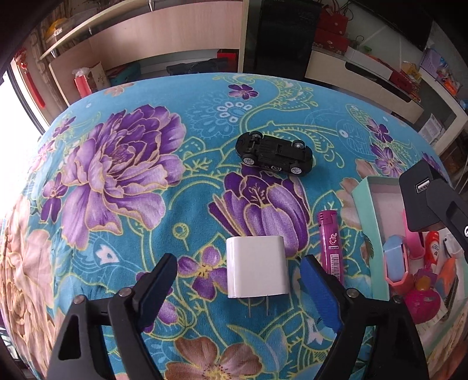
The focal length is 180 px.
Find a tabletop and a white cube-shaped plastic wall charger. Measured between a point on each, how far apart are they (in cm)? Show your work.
Tabletop: at (123, 222), depth ≈ 14.0 cm
White cube-shaped plastic wall charger: at (256, 267), depth ≈ 11.2 cm
Gap across the image ≈ 11.9 cm
Depth gap = 14.0 - 11.2 = 2.8 cm
Straight-line distance = sqrt(gap across the image^2 + depth gap^2) = sqrt(11.9^2 + 2.8^2) = 12.2 cm
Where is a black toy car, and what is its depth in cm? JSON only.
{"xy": [275, 153], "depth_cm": 15.7}
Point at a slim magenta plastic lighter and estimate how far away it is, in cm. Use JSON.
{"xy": [332, 244], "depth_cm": 13.5}
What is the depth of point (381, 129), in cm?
22.5
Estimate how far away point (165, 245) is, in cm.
13.4
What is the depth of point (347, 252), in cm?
14.1
